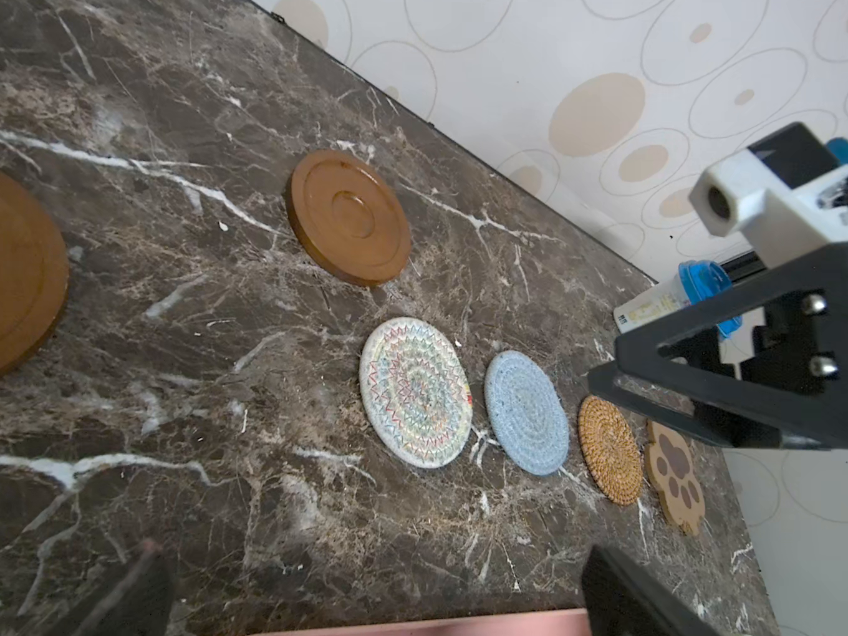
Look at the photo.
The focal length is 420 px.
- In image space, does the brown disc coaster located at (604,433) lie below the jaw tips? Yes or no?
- no
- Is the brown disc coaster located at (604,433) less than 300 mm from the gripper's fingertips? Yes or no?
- no
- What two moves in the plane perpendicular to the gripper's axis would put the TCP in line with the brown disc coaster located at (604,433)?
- right by 244 mm; down by 197 mm
